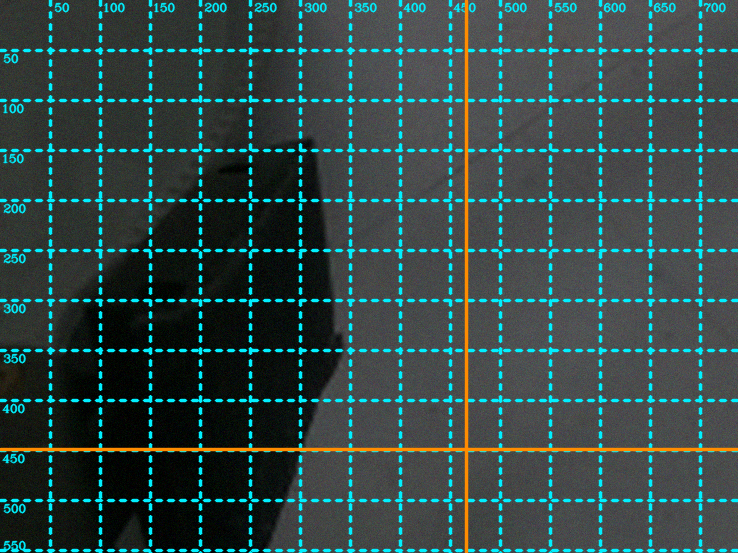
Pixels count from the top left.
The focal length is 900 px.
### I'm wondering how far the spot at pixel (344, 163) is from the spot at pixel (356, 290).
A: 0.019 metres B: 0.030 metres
B

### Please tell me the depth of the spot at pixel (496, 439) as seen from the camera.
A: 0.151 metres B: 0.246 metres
A

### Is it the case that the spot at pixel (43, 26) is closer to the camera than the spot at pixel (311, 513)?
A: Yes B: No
B

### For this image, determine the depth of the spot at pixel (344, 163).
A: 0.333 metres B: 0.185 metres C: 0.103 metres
B

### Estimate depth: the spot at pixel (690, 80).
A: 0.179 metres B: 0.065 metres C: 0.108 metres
A

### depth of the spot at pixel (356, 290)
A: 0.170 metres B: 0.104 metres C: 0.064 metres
A

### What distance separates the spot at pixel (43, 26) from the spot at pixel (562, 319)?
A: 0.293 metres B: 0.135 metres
B

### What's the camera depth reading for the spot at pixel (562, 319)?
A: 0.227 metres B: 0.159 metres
B

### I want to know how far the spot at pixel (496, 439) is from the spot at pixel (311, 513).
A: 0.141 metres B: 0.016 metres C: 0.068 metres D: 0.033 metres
D

